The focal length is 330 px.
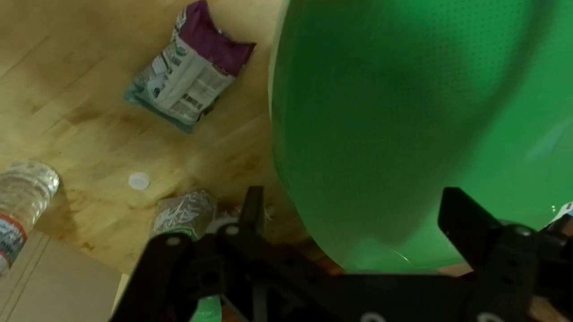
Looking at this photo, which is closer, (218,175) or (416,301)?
(416,301)

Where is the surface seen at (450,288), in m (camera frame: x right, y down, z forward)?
(0.044, 0.034, 0.090)

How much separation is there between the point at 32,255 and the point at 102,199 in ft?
0.466

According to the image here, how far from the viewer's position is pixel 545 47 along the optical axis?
0.581 feet

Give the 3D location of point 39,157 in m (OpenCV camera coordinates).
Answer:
(-0.333, -0.008, 0.440)

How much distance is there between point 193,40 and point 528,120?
29.0cm

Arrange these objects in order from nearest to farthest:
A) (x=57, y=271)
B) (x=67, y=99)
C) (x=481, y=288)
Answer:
1. (x=481, y=288)
2. (x=67, y=99)
3. (x=57, y=271)

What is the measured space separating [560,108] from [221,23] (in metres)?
0.314

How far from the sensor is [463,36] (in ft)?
0.555

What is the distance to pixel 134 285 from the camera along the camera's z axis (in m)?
0.088

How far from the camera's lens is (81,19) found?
0.343 meters

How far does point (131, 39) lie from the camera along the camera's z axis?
14.30 inches

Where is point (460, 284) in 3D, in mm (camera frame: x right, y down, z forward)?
(48, 34, 92)

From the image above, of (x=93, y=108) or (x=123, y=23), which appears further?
(x=93, y=108)

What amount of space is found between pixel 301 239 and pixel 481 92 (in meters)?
0.477

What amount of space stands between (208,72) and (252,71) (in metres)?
0.072

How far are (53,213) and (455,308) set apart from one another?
23.06 inches

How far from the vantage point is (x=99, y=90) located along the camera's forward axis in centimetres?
39.4

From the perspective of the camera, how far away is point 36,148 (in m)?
0.431

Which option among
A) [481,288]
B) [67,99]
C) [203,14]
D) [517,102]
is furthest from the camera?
[67,99]

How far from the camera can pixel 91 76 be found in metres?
0.382

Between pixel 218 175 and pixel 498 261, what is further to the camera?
pixel 218 175

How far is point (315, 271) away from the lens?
0.288 feet
